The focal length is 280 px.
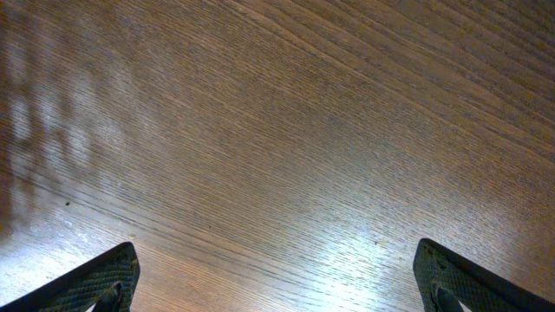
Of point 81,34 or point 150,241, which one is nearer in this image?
point 81,34

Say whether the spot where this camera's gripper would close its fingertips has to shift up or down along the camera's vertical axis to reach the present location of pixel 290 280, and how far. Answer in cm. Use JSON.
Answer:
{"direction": "down", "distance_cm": 6.0}

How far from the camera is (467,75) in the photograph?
0.463 feet

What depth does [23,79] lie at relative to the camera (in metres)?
0.170

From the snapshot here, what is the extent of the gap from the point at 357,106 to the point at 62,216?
228mm

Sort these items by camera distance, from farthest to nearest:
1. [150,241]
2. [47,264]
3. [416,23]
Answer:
[47,264]
[150,241]
[416,23]

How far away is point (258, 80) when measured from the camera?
0.154 metres

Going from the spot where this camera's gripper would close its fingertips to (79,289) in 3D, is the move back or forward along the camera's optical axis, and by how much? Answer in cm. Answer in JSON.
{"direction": "back", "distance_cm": 2.7}

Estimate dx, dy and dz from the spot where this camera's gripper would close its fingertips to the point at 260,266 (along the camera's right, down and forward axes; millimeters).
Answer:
(-13, 49, 115)

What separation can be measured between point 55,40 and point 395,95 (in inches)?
7.57

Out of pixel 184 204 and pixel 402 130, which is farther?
pixel 184 204

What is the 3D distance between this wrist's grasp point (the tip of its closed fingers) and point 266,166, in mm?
85

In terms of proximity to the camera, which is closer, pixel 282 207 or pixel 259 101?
pixel 259 101

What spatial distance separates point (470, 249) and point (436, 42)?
0.135m

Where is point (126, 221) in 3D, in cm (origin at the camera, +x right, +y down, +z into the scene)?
(-11.3, 4.8, 20.7)

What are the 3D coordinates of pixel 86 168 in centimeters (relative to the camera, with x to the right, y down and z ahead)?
(-13.2, 0.8, 19.2)

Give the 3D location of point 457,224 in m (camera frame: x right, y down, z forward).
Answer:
(0.113, 0.043, 0.177)

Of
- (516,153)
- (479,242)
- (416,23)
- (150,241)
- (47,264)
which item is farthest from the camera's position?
(47,264)

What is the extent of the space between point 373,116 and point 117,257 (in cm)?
13.4

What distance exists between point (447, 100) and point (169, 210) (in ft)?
0.612

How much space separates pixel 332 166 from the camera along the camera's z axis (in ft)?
0.560

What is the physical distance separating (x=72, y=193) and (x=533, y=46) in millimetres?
291

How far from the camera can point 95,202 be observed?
20.3 centimetres

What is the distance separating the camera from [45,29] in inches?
6.14

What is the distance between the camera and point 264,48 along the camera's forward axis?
14.7cm

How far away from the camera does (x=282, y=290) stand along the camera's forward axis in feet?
0.717

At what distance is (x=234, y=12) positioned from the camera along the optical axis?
0.465 feet
